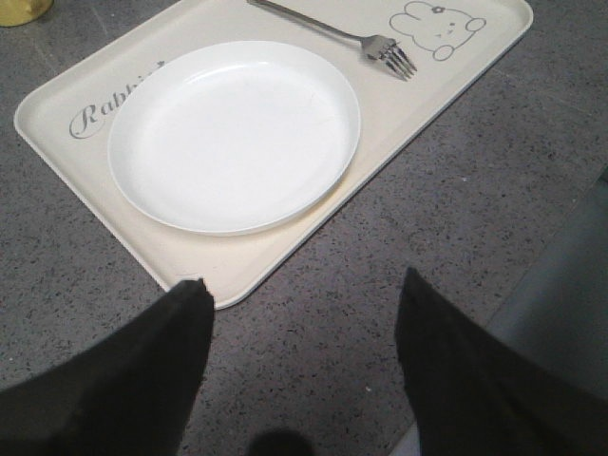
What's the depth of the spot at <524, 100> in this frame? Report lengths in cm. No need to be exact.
Roughly 36 centimetres.

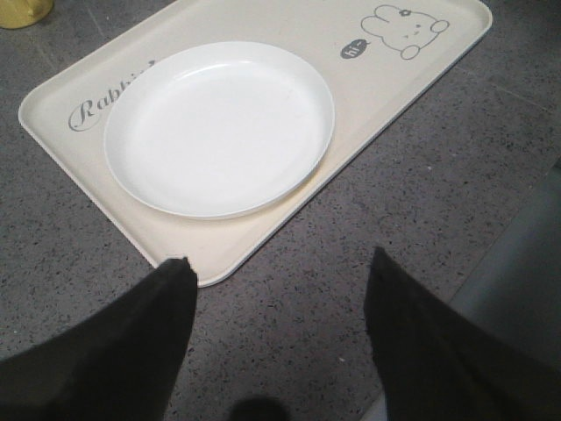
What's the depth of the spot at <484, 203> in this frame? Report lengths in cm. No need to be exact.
Roughly 31 centimetres.

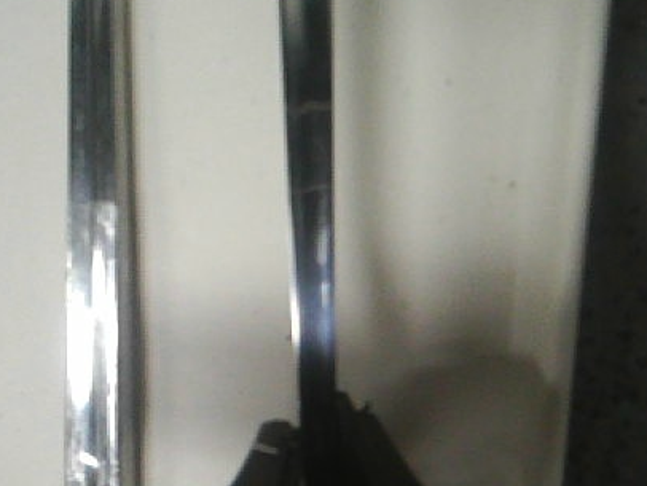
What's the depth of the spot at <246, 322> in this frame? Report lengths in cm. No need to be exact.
Roughly 13 centimetres.

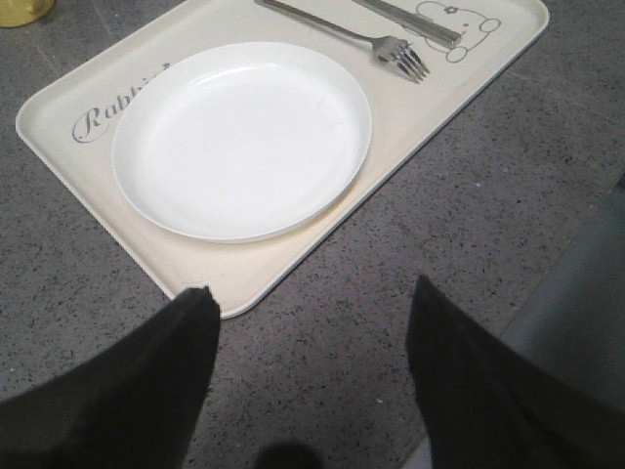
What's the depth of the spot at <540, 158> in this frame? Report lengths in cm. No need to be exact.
Roughly 33 centimetres.

